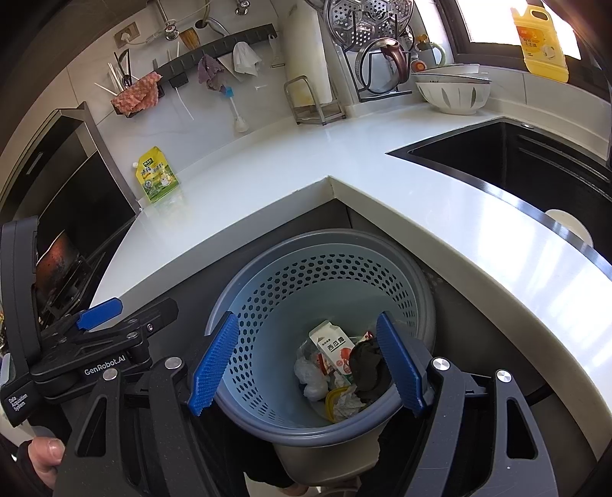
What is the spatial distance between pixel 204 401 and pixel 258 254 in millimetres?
282

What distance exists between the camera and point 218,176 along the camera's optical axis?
539 millimetres

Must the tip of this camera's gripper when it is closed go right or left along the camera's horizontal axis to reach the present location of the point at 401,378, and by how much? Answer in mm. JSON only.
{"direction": "right", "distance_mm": 35}

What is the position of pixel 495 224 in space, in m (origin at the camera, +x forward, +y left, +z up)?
(0.147, -0.156, 0.031)

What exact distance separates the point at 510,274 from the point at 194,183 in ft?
2.355

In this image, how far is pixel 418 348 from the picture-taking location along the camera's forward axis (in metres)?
0.082

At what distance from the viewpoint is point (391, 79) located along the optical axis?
517 mm

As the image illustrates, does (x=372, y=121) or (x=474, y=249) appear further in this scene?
(x=372, y=121)

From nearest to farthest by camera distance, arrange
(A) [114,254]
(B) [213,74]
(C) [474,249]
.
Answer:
(C) [474,249], (A) [114,254], (B) [213,74]

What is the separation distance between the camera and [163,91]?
51.9cm

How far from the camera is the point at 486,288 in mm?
127

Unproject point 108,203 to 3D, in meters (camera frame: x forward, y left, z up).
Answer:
(0.581, 0.686, 0.199)

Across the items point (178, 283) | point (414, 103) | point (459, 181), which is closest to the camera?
point (459, 181)

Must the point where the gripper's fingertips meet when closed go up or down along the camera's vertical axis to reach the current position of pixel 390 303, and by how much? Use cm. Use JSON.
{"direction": "down", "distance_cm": 2.4}

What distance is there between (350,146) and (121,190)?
2.403 feet

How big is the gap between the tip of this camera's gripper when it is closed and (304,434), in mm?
105

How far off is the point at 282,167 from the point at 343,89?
379 mm

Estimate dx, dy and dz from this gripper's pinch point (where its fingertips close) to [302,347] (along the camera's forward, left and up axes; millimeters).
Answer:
(306, 11, -131)

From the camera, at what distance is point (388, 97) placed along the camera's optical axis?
0.510m

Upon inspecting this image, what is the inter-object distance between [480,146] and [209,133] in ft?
2.624

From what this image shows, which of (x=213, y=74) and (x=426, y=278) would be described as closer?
(x=426, y=278)

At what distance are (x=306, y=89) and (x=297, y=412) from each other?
790 mm

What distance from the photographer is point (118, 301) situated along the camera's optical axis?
19.0 centimetres

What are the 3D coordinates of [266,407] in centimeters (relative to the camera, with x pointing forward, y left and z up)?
(25.2, 5.2, -18.4)

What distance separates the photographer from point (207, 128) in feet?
2.199

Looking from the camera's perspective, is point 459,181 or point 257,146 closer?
point 459,181

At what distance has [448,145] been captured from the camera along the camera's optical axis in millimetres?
312
